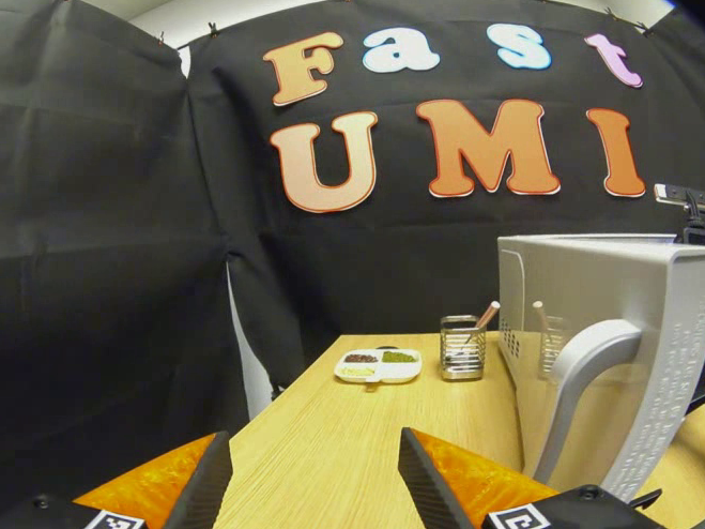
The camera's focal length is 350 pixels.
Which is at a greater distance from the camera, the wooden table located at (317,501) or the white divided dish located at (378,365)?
The white divided dish.
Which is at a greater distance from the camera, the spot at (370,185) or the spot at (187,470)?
The spot at (370,185).
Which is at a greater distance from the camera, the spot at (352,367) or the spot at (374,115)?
The spot at (374,115).
